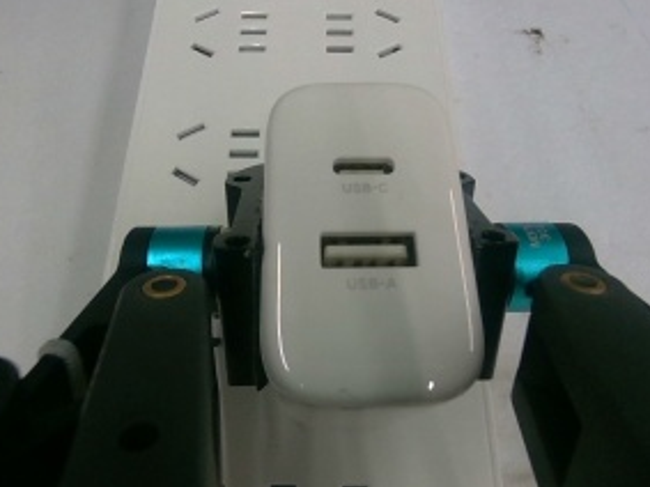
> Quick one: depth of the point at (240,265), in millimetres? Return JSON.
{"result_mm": 82}
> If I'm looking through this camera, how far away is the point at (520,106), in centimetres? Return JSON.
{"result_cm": 17.3}
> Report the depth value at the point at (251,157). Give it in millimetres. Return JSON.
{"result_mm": 128}
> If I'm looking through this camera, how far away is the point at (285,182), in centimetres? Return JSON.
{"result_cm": 9.0}
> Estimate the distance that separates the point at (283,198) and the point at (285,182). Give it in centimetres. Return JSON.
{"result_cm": 0.3}
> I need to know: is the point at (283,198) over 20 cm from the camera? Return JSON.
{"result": false}
